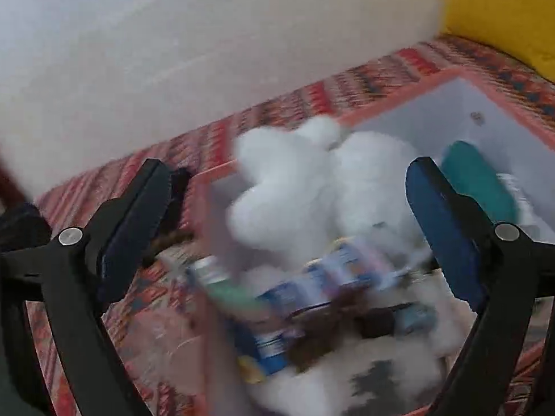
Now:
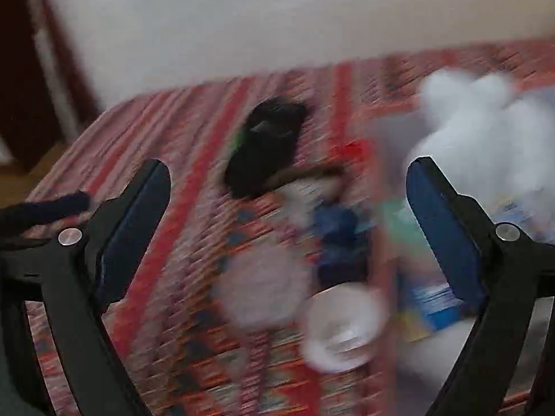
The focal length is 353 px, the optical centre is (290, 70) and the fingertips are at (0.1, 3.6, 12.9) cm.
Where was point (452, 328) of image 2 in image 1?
[283, 372]
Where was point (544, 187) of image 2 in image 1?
[383, 220]
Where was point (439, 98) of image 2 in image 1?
[253, 157]
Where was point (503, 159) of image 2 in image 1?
[326, 202]
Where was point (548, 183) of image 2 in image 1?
[387, 214]
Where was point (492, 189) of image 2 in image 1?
[315, 235]
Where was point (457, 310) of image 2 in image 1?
[286, 356]
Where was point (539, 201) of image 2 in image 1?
[377, 236]
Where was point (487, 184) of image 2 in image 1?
[309, 232]
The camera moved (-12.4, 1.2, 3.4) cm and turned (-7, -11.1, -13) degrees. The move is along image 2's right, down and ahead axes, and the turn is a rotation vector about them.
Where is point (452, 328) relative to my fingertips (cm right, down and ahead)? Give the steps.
Match in image 1: (283, 372)
Lens distortion: too large to triangulate
Depth ≈ 18.1 cm
Right of the camera ≈ 11.6 cm
Down from the camera ≈ 18.5 cm
From the fingertips = (right, down, depth) - fingertips = (11.6, 18.5, 18.1) - (0.1, 3.6, 12.9) = (11.5, 14.9, 5.2) cm
Would closing now pinch that exact spot? no
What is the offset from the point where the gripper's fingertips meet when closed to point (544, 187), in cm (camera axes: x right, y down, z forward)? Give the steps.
Match in image 1: (383, 220)
Lens distortion: too large to triangulate
Depth ≈ 24.3 cm
Right of the camera ≈ 22.9 cm
Down from the camera ≈ 10.5 cm
From the fingertips = (right, down, depth) - fingertips = (22.9, 10.5, 24.3) - (0.1, 3.6, 12.9) = (22.8, 6.9, 11.4) cm
Would closing now pinch that exact spot? no
